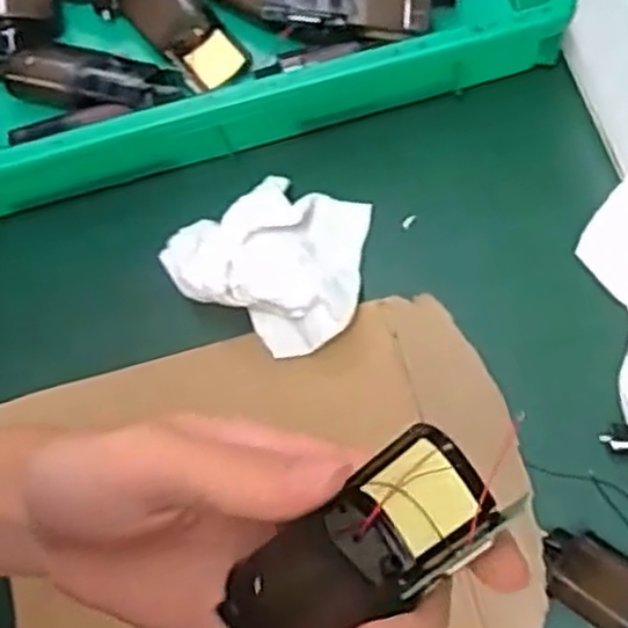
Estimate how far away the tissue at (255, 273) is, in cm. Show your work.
Endpoints: (158, 258), (362, 258)
Physical span ≈ 10.0 cm
Apparent span = 362 - 158 = 204 px
Focal length ≈ 830 px
Distance = focal length * physical span / apparent span = 830 * 10.0 / 204 = 40.7 cm
